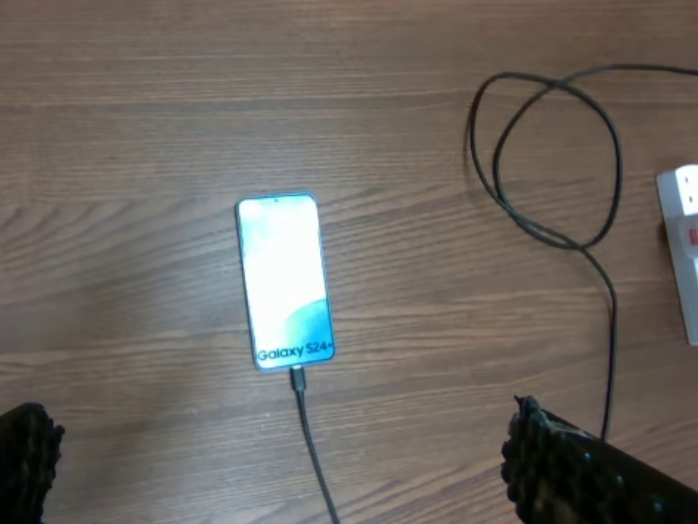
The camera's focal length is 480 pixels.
What's the depth to the phone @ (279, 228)? Don't use digits. eighteen inches
